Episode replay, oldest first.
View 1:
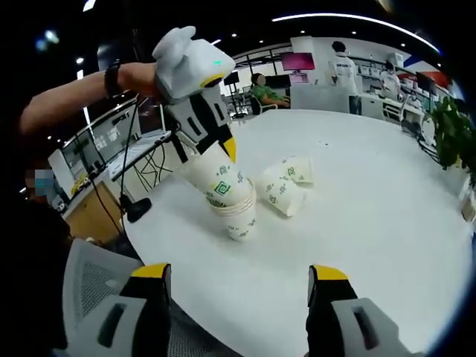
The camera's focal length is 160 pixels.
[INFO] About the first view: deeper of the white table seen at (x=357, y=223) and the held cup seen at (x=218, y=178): the white table
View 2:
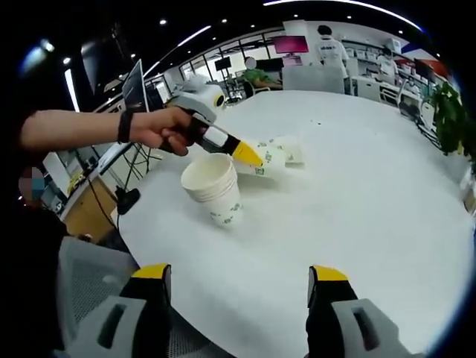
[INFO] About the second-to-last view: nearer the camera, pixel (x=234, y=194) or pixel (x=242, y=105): pixel (x=234, y=194)
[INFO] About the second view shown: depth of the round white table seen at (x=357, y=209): 208 mm
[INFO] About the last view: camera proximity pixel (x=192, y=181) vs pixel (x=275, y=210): pixel (x=192, y=181)
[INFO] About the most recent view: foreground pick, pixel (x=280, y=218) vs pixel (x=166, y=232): pixel (x=280, y=218)
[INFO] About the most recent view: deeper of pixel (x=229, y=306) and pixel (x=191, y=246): pixel (x=191, y=246)
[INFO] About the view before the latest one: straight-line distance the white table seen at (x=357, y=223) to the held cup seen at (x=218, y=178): 262 mm
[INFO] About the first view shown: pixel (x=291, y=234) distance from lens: 257 mm
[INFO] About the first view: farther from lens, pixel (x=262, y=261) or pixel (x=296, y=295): pixel (x=262, y=261)
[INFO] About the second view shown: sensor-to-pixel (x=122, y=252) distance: 256 mm
